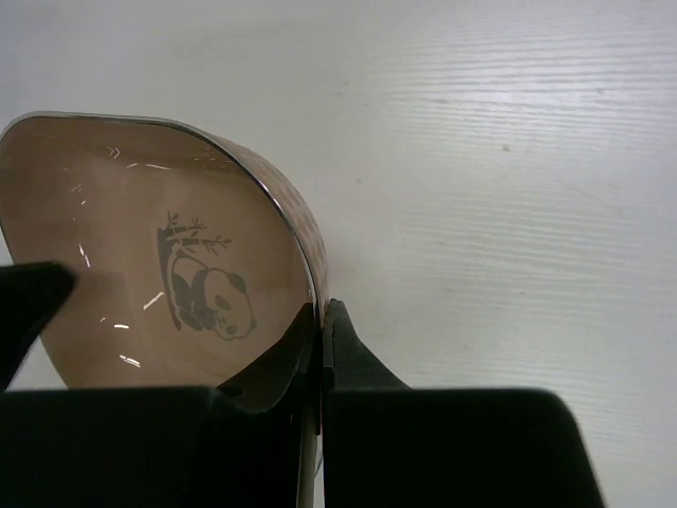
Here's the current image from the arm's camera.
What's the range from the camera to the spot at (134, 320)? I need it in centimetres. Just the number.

19.5

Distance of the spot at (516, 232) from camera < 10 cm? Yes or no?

No.

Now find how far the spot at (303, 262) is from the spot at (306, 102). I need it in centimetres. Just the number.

13.9

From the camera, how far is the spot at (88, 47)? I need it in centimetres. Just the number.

29.0

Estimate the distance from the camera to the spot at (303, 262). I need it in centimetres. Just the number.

16.2

